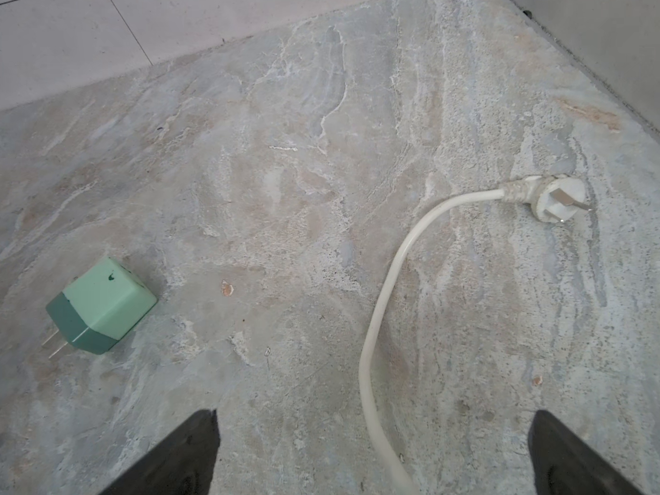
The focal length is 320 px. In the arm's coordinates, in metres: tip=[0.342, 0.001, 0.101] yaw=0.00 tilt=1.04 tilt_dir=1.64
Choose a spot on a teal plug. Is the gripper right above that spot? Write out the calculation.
Teal plug: pixel (101, 305)
Spot straight below the gripper: (382, 444)
Gap right in the picture ≈ -0.169 m
Gap up in the picture ≈ 0.073 m
Picture right, in the arm's axes = (cos(yaw), sin(yaw)) = (cos(0.00), sin(0.00)) = (1.000, 0.000)
Picture up, in the arm's axes = (-sin(yaw), cos(yaw)) = (0.000, 1.000)
Move = gap right × picture right + gap up × picture up = -0.169 × (1.000, 0.000) + 0.073 × (0.000, 1.000) = (-0.169, 0.073) m
Goal = tip + move = (0.342, 0.001) + (-0.169, 0.073) = (0.173, 0.074) m
Length of the move = √((-0.169)² + 0.073²) = 0.184 m
Lined up (within 0.02 m)? 0.184 ≥ 0.02, so no
